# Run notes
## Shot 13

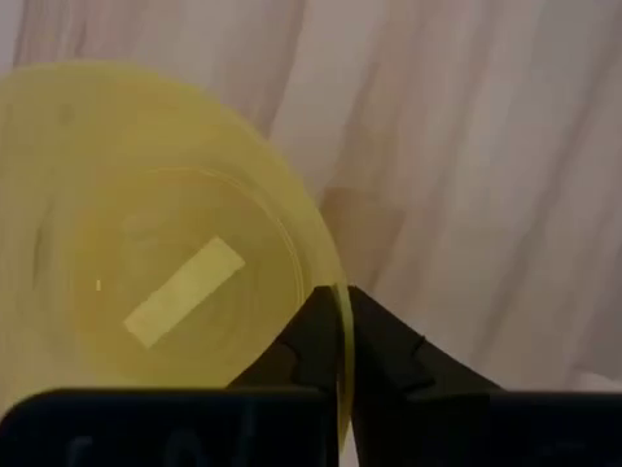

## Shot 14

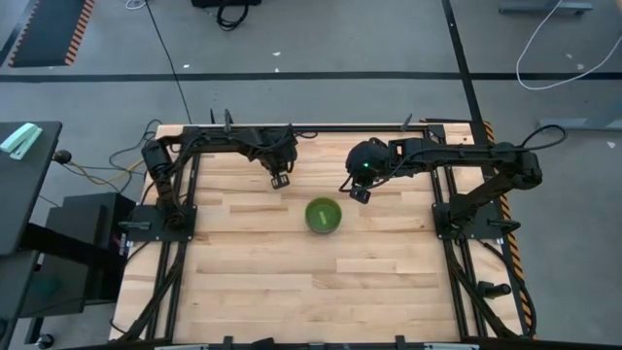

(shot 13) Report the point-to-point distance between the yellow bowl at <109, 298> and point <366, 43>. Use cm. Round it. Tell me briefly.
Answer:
roughly 11cm
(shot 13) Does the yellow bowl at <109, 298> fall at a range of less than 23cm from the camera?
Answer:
Yes
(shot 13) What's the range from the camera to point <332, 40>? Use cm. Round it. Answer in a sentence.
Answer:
It's roughly 13cm from the lens.
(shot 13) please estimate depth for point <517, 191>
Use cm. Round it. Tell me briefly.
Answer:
Somewhere near 13cm.
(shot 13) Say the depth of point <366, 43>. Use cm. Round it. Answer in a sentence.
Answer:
It's 12cm away.
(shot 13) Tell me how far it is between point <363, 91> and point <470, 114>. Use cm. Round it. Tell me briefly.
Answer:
Close to 3cm.
